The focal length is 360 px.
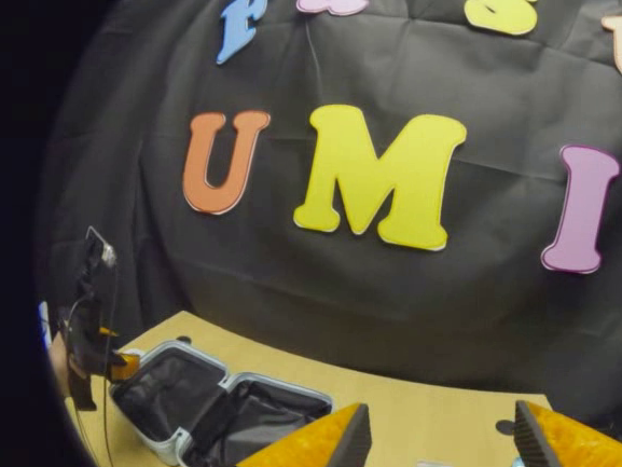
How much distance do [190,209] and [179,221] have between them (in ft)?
0.198

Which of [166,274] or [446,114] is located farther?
[166,274]

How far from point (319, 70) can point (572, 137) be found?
2.130ft

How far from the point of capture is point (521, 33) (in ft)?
2.147

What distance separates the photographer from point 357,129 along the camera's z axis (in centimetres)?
80.9

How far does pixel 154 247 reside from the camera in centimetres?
114.8

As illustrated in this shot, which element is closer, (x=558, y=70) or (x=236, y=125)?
(x=558, y=70)

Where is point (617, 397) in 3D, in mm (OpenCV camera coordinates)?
(839, 526, 617)

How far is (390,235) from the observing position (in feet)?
2.595

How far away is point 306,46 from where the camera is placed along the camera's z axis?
0.854 metres

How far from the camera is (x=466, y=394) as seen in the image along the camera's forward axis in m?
0.741

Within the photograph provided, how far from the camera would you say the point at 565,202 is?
0.635 metres

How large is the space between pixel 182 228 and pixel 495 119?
91.7cm

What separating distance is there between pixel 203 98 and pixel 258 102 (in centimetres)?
21.9

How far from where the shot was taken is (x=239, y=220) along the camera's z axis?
961mm

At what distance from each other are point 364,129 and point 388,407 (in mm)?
731

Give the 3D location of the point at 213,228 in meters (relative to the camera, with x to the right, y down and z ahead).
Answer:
(-0.284, -0.025, 1.001)

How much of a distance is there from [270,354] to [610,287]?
928mm

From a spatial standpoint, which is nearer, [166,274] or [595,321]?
[595,321]

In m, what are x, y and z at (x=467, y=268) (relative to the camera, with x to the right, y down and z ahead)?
(0.344, 0.083, 0.725)

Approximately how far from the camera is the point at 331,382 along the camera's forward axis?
2.648 ft
